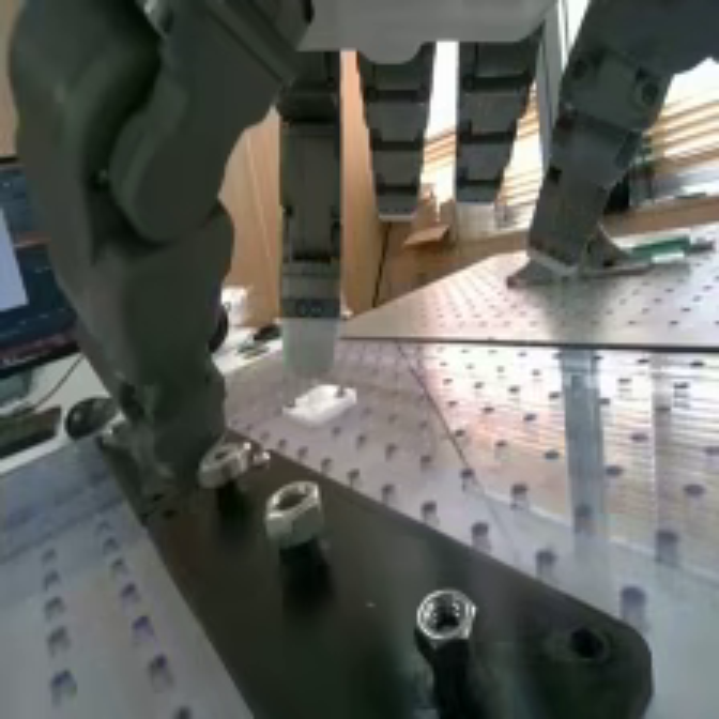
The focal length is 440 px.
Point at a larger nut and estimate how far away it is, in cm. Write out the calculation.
Location: (293, 518)
Opposite edges: (268, 515), (322, 515)
Size in pixels = 322 − 268 = 54 px
True size ≈ 1.8 cm
Distance from the camera = focal length × true size / size in pixels = 440 × 1.8 / 54 = 14.7 cm
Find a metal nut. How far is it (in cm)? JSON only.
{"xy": [444, 614], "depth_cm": 10.0}
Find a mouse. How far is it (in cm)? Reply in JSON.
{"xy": [88, 415], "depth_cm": 68.7}
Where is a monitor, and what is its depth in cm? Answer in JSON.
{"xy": [36, 319], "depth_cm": 89.4}
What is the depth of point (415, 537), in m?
0.148
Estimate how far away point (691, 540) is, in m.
0.126
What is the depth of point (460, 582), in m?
0.126
